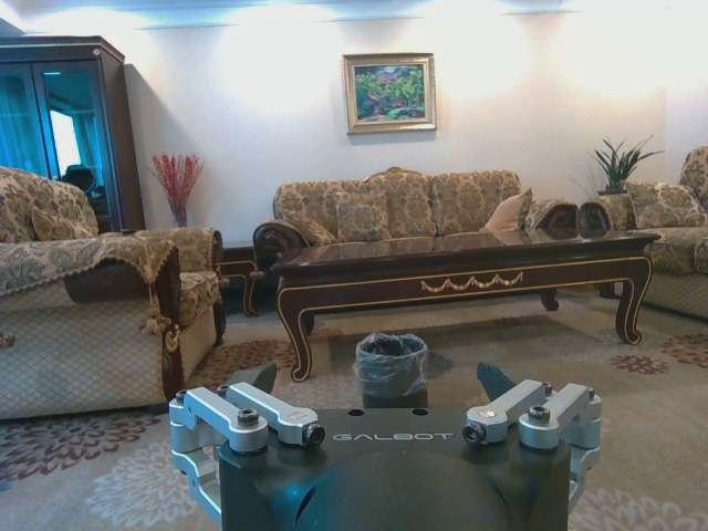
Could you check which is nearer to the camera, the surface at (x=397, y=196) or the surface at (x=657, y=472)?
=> surface at (x=657, y=472)
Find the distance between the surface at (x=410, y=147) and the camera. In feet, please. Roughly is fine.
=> 13
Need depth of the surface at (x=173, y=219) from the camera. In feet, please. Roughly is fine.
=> 12
